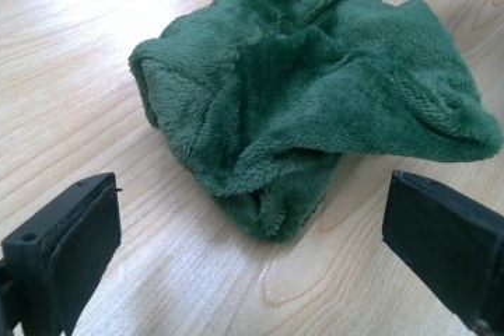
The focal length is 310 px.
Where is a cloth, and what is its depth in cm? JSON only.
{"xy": [315, 118], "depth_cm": 11.3}
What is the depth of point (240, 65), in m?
0.124
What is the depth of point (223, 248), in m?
0.139
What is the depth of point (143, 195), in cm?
15.1
